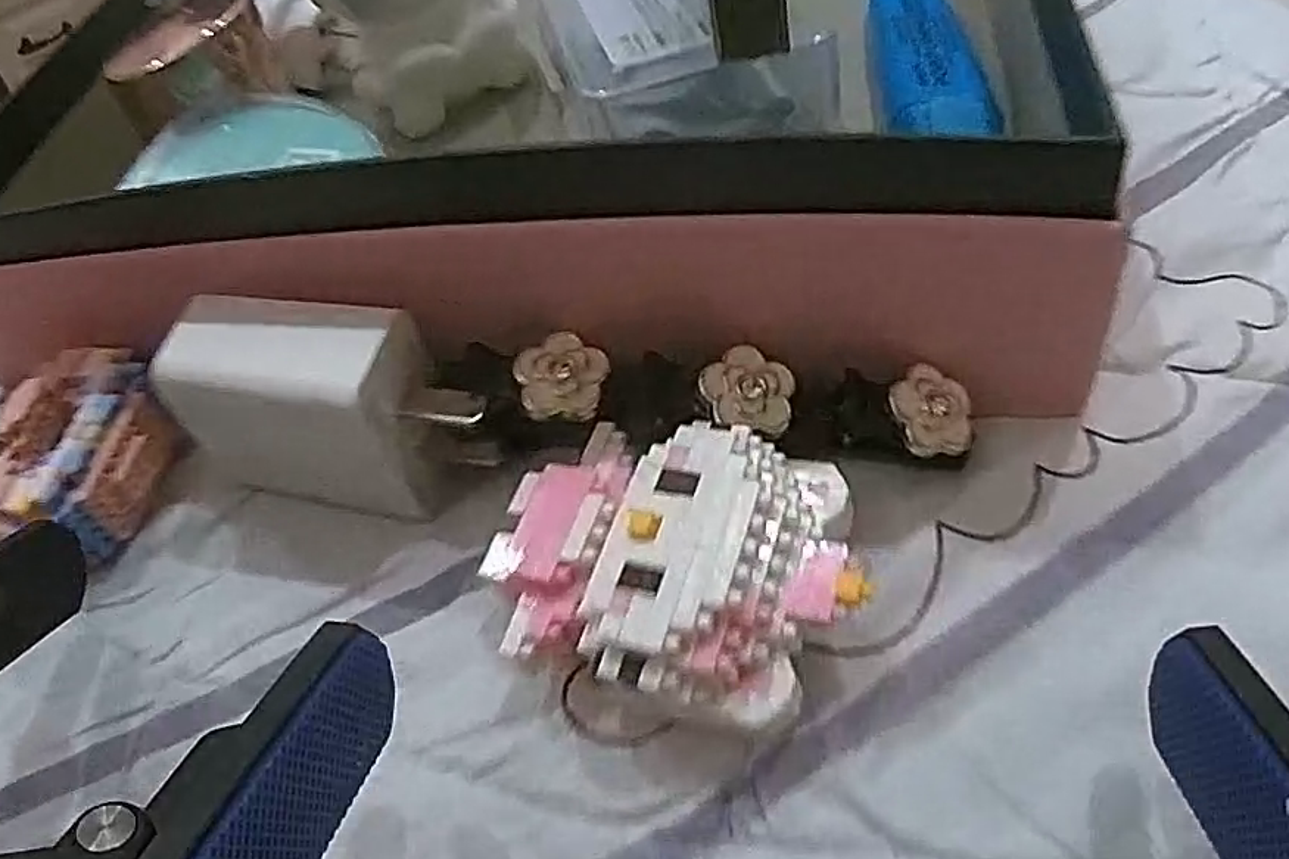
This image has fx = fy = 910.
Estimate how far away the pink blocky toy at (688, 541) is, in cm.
13.1
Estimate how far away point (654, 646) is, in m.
0.115
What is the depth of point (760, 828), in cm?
11.8
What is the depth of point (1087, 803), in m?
0.114
